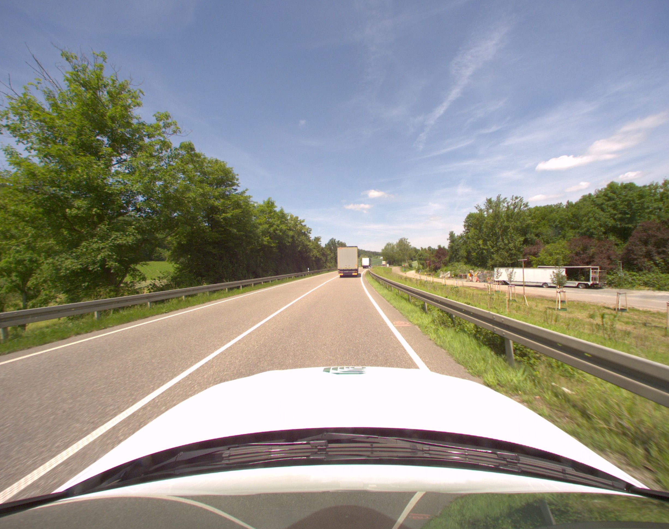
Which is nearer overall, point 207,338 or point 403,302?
point 207,338

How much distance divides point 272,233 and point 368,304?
24.9m

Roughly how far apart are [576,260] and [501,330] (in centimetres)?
5631

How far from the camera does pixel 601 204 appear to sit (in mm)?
47616

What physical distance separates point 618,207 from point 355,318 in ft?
208

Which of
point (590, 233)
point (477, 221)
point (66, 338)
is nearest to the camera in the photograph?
point (66, 338)

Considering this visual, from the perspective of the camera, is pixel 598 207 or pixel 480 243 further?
pixel 480 243

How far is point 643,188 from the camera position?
43463mm

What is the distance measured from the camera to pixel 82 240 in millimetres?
13066

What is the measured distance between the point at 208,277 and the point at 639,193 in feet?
222

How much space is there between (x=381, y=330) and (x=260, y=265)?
25.7 m

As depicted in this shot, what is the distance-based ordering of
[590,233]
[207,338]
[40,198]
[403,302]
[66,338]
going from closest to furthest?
[207,338] → [66,338] → [403,302] → [40,198] → [590,233]

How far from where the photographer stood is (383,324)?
6745 millimetres

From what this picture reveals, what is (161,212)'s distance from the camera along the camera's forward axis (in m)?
14.9

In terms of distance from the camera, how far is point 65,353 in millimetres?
5165

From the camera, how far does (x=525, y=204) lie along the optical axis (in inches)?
2296

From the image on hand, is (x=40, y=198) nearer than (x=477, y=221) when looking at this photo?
Yes

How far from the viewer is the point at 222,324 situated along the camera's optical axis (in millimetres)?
7220

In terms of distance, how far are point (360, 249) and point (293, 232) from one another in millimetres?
12018

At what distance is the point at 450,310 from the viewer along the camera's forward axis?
18.5ft

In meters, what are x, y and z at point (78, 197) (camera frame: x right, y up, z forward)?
(-12.29, 3.18, 13.07)

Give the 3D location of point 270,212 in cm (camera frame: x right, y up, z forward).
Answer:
(-785, 623, 3265)

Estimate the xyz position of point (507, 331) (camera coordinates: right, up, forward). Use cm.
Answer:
(242, -92, 363)
